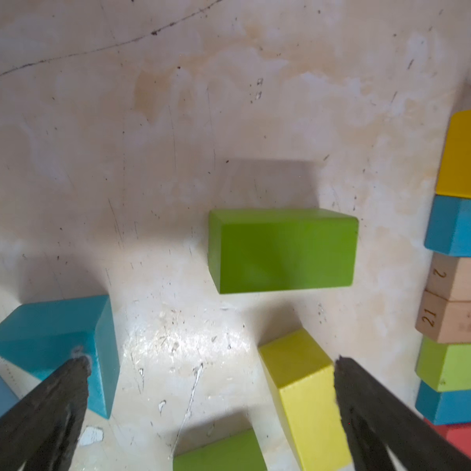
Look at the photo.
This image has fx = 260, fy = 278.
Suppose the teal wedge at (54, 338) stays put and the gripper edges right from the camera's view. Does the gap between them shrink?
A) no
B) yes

A

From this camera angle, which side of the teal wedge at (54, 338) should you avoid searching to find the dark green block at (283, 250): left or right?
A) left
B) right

A

